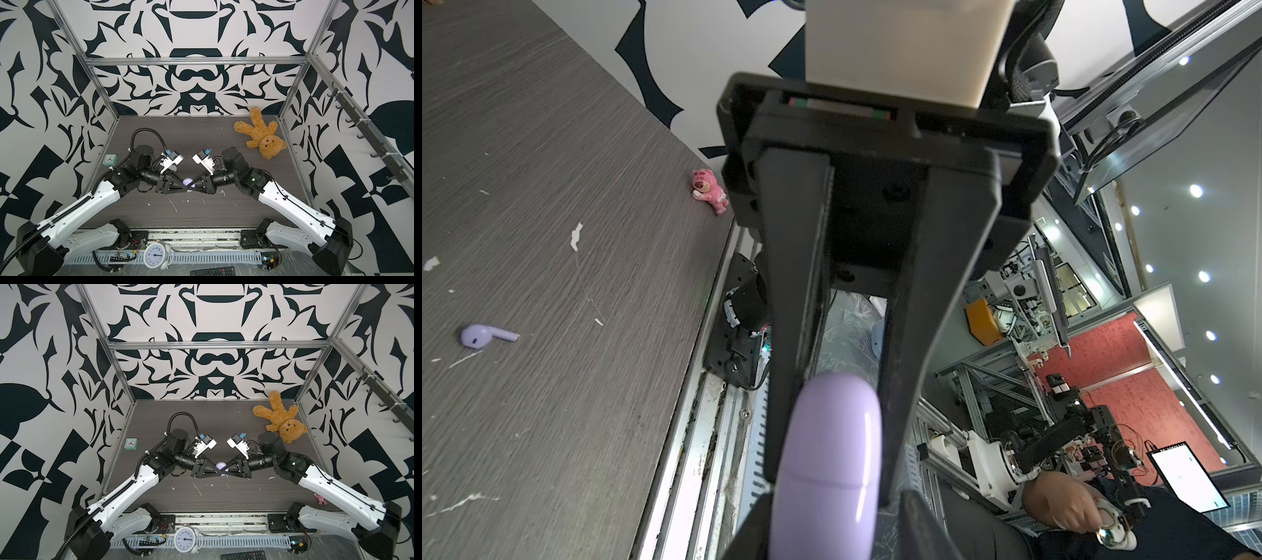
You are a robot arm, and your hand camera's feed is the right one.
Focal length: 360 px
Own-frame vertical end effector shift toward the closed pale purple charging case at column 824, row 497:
up
